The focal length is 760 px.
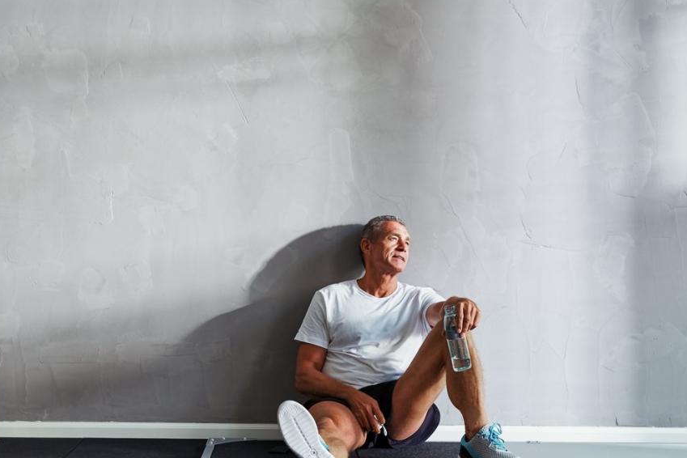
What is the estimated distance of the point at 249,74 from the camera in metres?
3.20

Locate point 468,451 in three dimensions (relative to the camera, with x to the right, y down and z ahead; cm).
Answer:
(45, 80, 276)

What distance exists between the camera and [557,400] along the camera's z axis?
3.24 m

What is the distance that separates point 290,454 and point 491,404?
88cm

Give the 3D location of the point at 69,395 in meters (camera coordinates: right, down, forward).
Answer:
(-1.15, 0.70, 3.13)

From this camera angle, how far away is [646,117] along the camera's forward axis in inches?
130

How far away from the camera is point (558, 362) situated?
10.6ft

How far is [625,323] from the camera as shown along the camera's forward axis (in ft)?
10.7

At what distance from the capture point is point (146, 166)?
3.17 metres

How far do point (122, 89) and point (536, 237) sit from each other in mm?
1851

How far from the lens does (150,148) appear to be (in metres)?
3.17

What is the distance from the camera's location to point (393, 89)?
3.23m

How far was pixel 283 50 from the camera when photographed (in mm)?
3211

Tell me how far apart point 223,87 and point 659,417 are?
229cm

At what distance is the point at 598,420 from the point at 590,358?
0.26 m

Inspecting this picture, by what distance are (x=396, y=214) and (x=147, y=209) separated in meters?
1.05

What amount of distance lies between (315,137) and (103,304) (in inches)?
44.8

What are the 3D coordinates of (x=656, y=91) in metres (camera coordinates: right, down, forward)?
(1.32, -0.58, 3.31)
